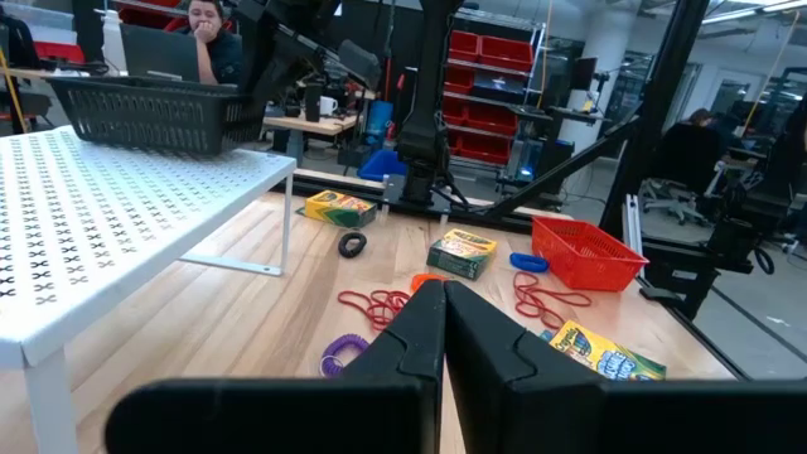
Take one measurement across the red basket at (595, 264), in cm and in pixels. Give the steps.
True span ≈ 15.8 cm
Opposite edges: (533, 226), (627, 285)
Span in the image = √((627 - 533)² + (285 - 226)²) = 111 px
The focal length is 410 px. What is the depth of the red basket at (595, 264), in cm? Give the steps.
Distance from the camera = focal length · true span / span in the image = 410 · 15.8 / 111 = 58.4 cm
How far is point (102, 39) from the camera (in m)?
2.261
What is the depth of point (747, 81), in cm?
396.6
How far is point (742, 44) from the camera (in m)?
3.897
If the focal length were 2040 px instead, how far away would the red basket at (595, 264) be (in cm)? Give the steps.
Distance from the camera = focal length · true span / span in the image = 2040 · 15.8 / 111 = 290.4 cm
